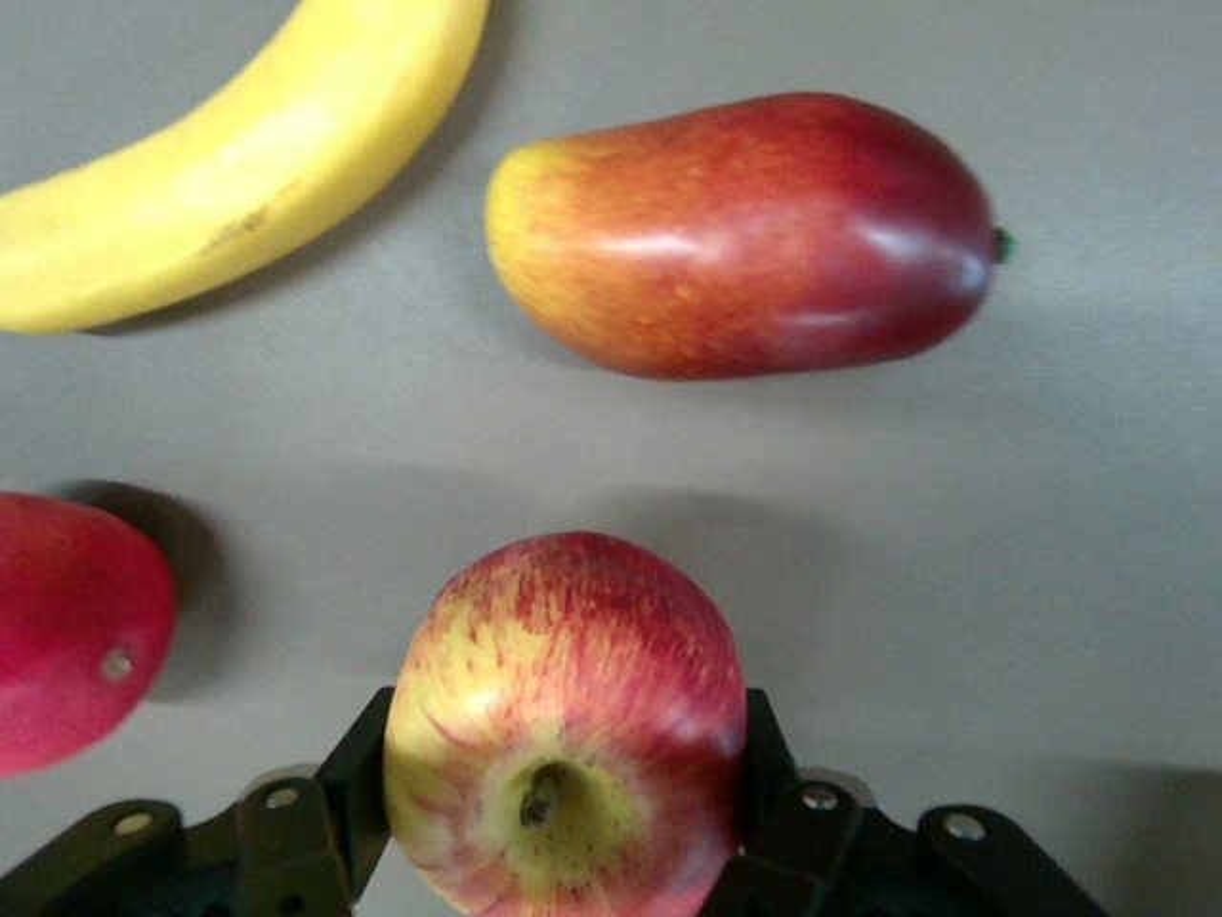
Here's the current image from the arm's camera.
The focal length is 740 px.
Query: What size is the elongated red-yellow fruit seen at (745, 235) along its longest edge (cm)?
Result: 11.5 centimeters
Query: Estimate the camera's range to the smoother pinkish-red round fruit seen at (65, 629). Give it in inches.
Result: 7.4 inches
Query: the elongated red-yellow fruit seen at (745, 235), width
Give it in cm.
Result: 6.0 centimeters
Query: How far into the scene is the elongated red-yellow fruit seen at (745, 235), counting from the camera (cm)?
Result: 15.5 centimeters
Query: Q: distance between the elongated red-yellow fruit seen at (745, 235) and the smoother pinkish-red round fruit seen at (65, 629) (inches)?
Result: 7.6 inches
